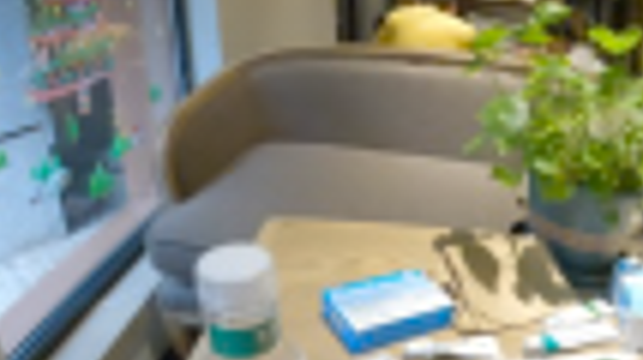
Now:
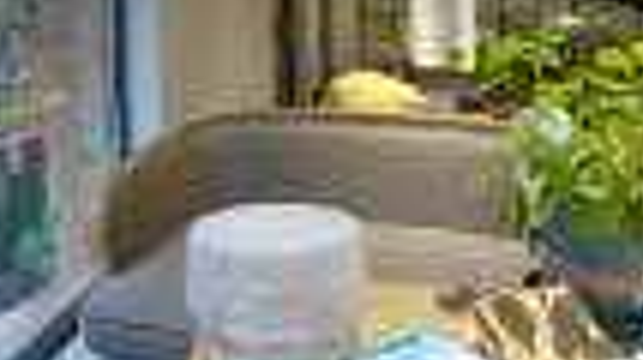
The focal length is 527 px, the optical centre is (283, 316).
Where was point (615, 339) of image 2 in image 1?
[577, 286]
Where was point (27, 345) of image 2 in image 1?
[99, 264]
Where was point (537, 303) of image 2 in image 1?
[507, 250]
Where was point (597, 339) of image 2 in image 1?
[559, 284]
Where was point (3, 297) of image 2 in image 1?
[72, 218]
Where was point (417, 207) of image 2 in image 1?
[460, 141]
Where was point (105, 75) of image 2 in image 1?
[165, 16]
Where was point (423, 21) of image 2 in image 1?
out of view
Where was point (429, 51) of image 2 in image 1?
out of view
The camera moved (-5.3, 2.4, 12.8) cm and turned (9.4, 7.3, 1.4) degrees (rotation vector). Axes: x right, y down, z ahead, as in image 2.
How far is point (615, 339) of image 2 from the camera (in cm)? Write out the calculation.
In image 1: (577, 286)
Lens distortion: too large to triangulate
Depth ≈ 40.8 cm
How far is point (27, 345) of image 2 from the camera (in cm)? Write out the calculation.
In image 1: (99, 264)
Lens distortion: too large to triangulate
Depth ≈ 114.5 cm
